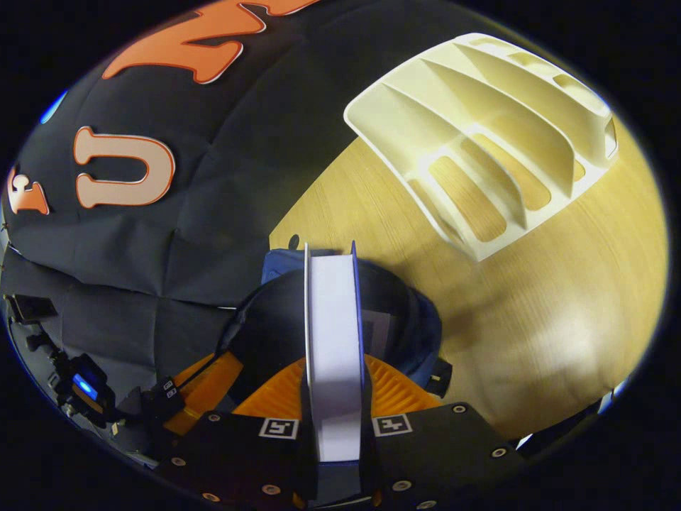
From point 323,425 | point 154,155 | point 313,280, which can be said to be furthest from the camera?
point 154,155

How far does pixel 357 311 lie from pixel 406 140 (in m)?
0.310

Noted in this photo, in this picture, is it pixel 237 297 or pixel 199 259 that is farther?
pixel 237 297

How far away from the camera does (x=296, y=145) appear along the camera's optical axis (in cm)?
48.1

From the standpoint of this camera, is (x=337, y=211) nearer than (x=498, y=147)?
No

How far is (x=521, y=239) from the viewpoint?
0.221m

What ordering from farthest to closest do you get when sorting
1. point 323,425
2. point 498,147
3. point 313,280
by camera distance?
point 498,147, point 313,280, point 323,425

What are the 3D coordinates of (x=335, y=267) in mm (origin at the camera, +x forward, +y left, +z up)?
(151, 3, -9)

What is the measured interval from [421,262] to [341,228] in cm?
21.7

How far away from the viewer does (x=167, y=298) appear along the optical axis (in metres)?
0.611

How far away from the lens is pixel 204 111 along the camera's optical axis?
0.295 metres

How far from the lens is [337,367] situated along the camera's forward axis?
0.117m

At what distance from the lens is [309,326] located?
0.131 meters

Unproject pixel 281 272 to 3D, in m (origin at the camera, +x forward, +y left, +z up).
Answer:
(0.434, 0.114, -0.037)

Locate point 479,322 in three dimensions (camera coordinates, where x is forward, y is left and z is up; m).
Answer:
(0.241, -0.179, -0.094)

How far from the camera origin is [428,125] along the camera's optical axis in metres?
0.280

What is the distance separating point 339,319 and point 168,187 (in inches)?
22.69

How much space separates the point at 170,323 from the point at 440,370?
0.843 m

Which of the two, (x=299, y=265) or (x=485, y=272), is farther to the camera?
(x=299, y=265)

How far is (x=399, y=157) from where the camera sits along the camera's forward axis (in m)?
0.318

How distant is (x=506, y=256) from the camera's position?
23.5 cm

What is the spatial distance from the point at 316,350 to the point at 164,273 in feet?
2.398

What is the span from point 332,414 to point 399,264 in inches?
11.80
